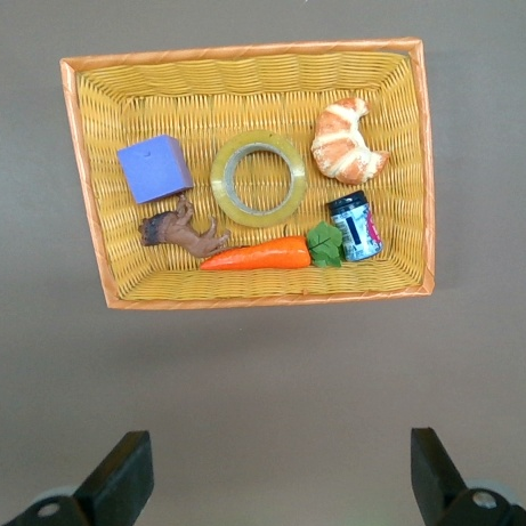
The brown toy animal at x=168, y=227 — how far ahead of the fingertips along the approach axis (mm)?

It's 387mm.

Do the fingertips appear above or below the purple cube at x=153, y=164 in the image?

The fingertips appear below the purple cube at x=153, y=164 in the image.

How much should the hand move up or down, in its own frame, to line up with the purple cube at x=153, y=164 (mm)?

It's 145mm up in the gripper's frame.

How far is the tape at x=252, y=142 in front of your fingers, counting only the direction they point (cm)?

37.6cm.

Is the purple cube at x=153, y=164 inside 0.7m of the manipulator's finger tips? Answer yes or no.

Yes.

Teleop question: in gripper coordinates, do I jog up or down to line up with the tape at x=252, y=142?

Go up.

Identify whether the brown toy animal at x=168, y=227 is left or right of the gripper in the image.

I'd say left.

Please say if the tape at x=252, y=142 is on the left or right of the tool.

The tape at x=252, y=142? left.

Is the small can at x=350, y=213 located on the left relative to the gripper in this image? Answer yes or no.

No.

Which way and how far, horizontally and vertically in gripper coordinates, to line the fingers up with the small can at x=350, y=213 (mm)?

Shift 59mm right and 90mm up.

